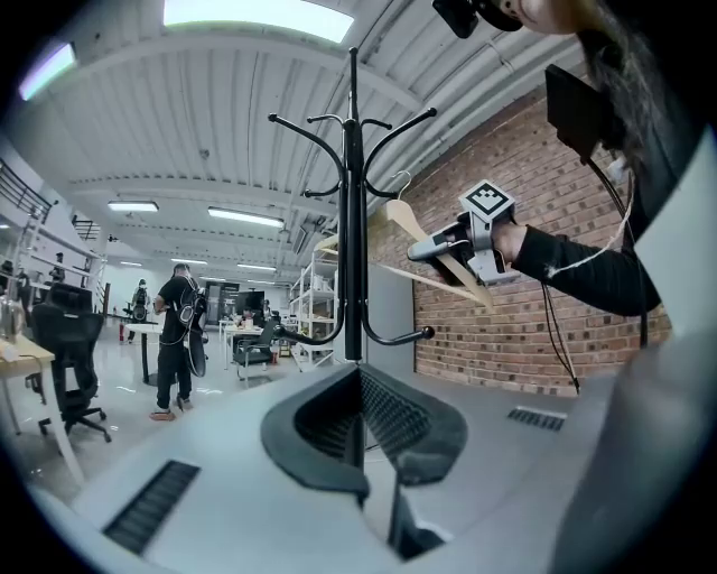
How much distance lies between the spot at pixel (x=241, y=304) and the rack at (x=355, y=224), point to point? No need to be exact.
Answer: 431 centimetres.
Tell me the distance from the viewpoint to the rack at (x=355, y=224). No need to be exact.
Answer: 32 centimetres.
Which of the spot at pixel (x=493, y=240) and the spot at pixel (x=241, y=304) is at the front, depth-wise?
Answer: The spot at pixel (x=493, y=240).
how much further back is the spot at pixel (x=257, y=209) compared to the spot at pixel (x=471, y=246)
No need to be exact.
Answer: 232 centimetres.
